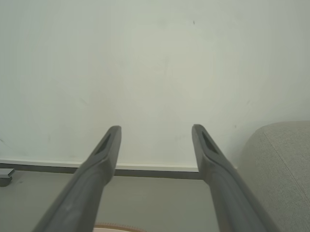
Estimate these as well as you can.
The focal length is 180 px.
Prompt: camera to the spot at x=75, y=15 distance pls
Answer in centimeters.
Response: 54.2 cm

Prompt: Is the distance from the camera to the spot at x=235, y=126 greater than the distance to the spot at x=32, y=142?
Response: no

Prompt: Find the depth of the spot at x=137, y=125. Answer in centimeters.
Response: 65.4 cm

